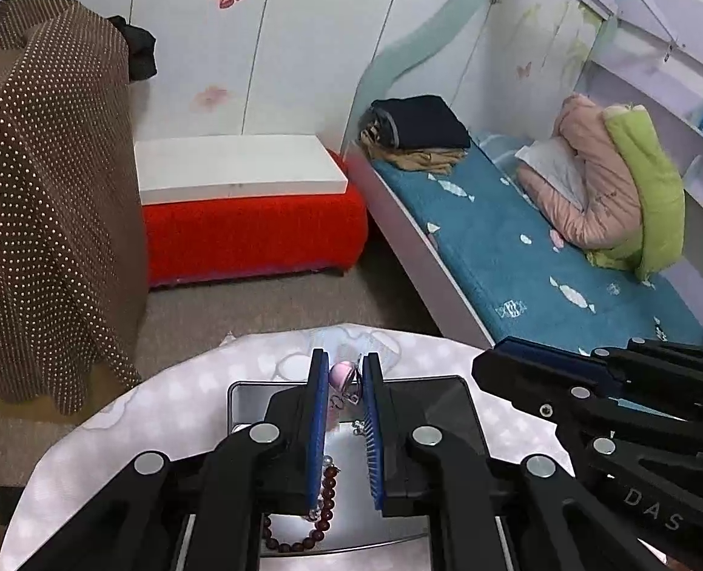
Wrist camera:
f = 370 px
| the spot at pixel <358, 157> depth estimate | 122.5 cm |
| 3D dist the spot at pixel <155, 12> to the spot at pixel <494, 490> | 117.7 cm |
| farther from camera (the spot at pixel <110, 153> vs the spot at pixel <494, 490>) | the spot at pixel <110, 153> |
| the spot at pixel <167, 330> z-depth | 100.8 cm |
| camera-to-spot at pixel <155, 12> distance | 71.7 cm |
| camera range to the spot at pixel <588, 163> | 104.9 cm |
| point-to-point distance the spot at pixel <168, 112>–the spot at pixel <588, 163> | 140.1 cm |
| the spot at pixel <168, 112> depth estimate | 97.2 cm |
